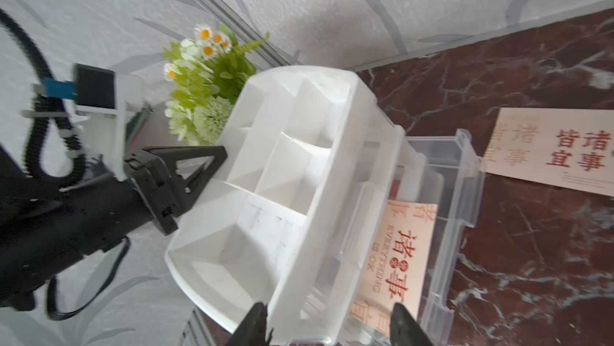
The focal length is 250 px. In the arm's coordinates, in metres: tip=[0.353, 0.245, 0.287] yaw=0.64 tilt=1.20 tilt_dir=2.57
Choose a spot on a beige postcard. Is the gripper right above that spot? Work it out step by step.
Beige postcard: pixel (581, 149)
Spot straight below the gripper: (499, 338)
Offset right in the image ≈ 0.141 m
Offset up in the image ≈ 0.168 m
Image right, in the arm's axes = (cos(yaw), sin(yaw)) = (cos(0.64), sin(0.64)) = (0.802, 0.597)
Image up, in the arm's axes = (-sin(yaw), cos(yaw)) = (-0.597, 0.802)
Move = offset right · image right + offset up · image up = 0.141 · (0.802, 0.597) + 0.168 · (-0.597, 0.802) = (0.013, 0.219) m
Target = tip + move = (0.353, 0.245) + (0.013, 0.219) = (0.366, 0.464) m
Length of the move = √(0.013² + 0.219²) = 0.219 m
Lined up (within 0.02 m)? 0.219 ≥ 0.02, so no
